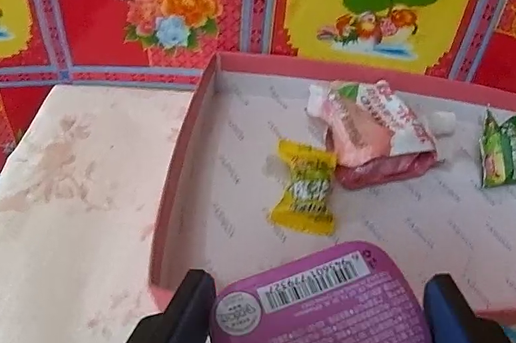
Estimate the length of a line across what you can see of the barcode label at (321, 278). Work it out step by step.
Actual size ≈ 3.1 cm
Opposite edges: (261, 301), (366, 262)
Size in pixels = √((366 - 261)² + (301 - 262)²) = 112 px
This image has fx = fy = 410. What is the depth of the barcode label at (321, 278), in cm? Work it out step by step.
Depth = focal length × actual size / size in pixels = 410 × 3.1 / 112 = 11.3 cm
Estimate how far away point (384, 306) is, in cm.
10.5
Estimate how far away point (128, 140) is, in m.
0.235
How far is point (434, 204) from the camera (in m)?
0.236
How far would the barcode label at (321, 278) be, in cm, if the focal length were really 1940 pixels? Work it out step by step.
Depth = focal length × actual size / size in pixels = 1940 × 3.1 / 112 = 53.7 cm
